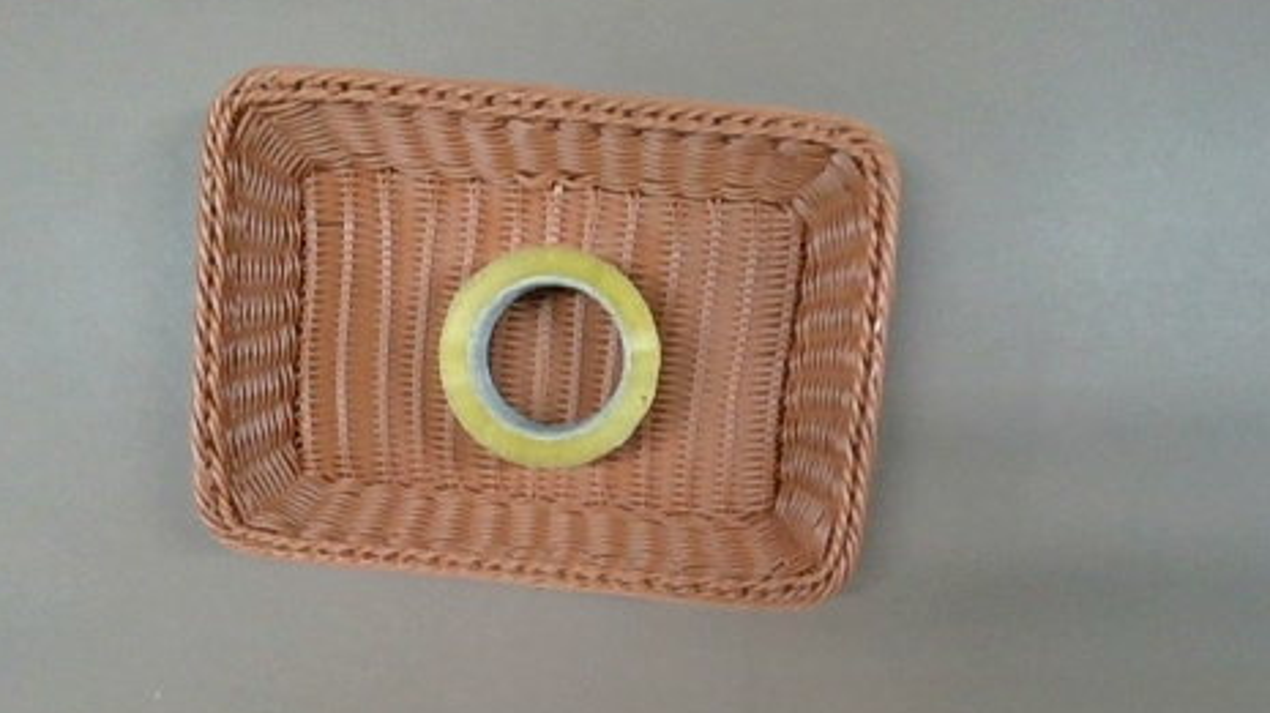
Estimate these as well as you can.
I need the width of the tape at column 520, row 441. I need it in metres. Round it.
About 0.11 metres.

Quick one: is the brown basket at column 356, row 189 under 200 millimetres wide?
No

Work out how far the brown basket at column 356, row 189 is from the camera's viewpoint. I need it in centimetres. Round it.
Roughly 58 centimetres from the viewpoint.

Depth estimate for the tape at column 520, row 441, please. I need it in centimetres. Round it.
Close to 56 centimetres.

